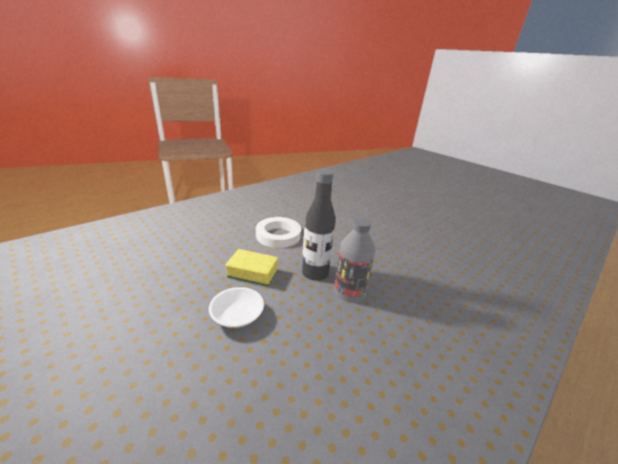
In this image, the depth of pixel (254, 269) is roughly 596 millimetres.
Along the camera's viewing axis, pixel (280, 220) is 805 millimetres out.
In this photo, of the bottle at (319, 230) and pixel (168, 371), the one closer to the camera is pixel (168, 371).
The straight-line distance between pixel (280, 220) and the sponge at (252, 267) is 232 millimetres.
